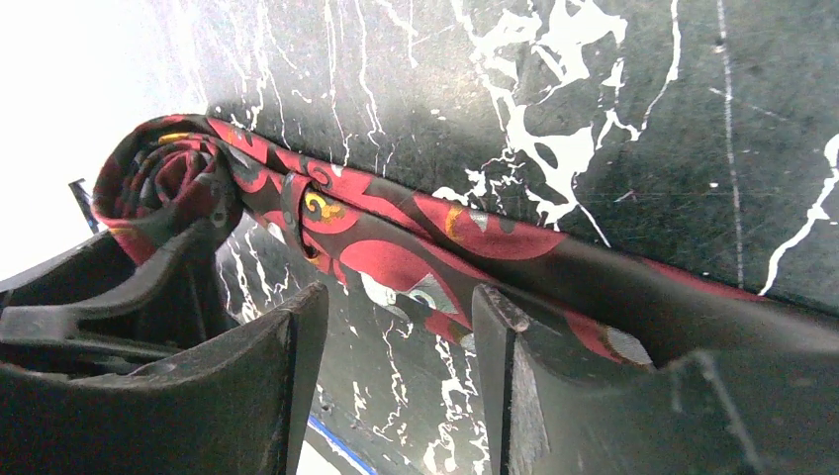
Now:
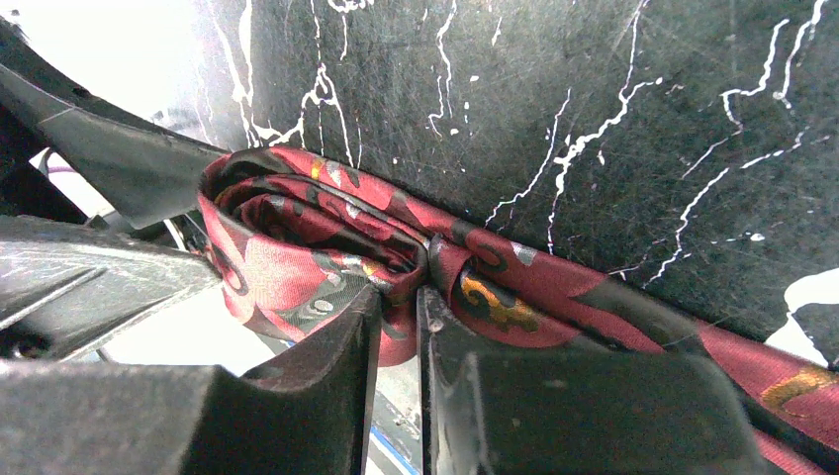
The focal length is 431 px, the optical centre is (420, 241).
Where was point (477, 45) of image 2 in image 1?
[295, 136]
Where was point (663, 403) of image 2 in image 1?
on the gripper
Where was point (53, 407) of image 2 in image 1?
on the gripper
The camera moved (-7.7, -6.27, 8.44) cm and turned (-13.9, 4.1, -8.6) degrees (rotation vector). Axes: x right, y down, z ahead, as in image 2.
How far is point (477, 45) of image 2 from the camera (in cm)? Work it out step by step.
Match in image 1: (295, 136)
Lens distortion: small
Without the rotation = (295, 136) rotated by (13.9, -4.1, 8.6) degrees = (274, -11)
Parallax in x = 274 - 477 = -203 px
Pixels from centre = 274 - 420 = -146 px
Depth = (focal length * move right - pixels from centre * move ahead) / parallax = (431 * (-7.7) - (-146) * 8.44) / (-203) = (-3318.7 - (-1232.24)) / (-203) = -2086.46 / (-203) = 10.3 cm
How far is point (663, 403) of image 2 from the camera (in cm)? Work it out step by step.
Match in image 1: it moves with the camera, so can't triangulate
Depth by eye ≈ 3.2 cm
